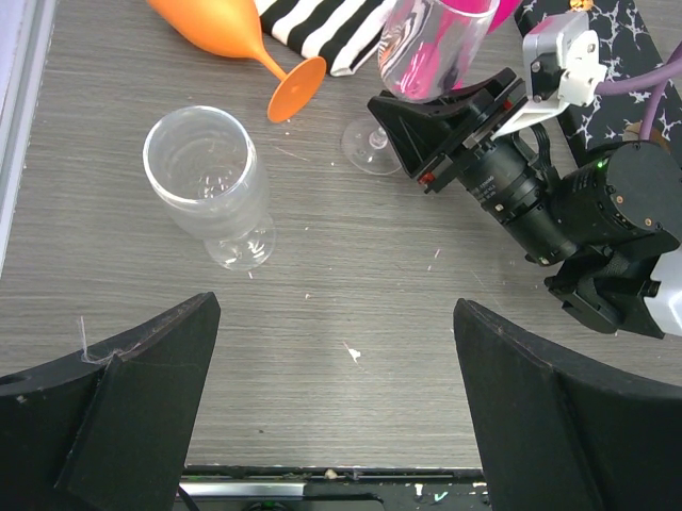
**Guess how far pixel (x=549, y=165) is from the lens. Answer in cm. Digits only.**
31.5

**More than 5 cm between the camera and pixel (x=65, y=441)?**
yes

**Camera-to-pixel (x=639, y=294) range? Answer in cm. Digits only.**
28.9

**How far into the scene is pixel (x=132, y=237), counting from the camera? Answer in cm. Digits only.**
38.7

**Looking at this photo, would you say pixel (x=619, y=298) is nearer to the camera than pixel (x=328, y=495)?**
yes

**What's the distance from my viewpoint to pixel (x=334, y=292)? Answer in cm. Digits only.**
39.7

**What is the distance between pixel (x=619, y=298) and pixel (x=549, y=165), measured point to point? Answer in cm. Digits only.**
11.1

